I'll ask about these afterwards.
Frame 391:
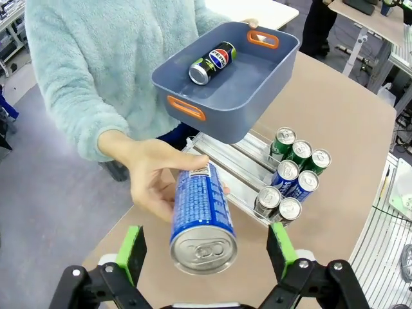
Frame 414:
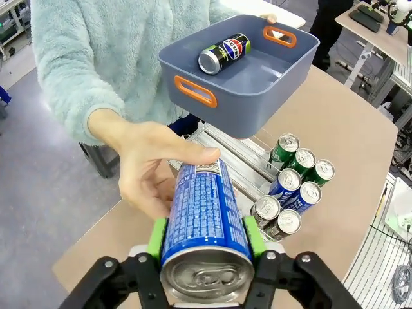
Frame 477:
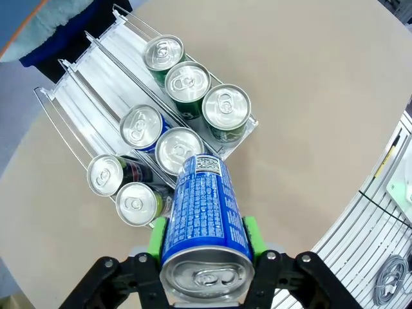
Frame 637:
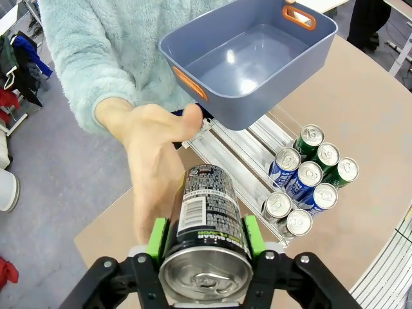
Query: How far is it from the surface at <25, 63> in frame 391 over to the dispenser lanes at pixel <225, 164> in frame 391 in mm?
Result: About 3848 millimeters.
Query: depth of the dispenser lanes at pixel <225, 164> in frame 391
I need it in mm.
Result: Roughly 678 millimeters.
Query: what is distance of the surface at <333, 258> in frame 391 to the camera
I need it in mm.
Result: Close to 531 millimeters.
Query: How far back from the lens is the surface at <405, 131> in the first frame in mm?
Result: Its depth is about 1515 millimeters.
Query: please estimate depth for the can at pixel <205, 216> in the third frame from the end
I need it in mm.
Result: I'd estimate 120 millimeters.
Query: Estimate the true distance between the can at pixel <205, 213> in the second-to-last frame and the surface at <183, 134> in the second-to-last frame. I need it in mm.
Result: They're about 132 millimeters apart.
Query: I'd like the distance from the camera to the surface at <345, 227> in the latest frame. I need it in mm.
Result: It's about 496 millimeters away.
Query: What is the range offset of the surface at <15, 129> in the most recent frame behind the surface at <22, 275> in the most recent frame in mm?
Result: Depth difference is 645 millimeters.
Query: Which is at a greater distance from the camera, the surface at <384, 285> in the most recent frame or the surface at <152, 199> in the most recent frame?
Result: That would be the surface at <384, 285> in the most recent frame.
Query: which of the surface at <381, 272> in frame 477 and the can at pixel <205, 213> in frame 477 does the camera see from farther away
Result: The surface at <381, 272> in frame 477 sits farther back.
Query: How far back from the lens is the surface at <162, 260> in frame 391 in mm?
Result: Close to 563 millimeters.
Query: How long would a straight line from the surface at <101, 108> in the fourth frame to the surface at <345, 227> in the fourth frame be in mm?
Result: My estimate is 589 millimeters.
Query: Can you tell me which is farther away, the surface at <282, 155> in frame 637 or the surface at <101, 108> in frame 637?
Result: The surface at <282, 155> in frame 637 is deeper.
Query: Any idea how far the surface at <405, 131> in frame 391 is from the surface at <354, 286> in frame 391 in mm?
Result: Best guess: 2262 millimeters.
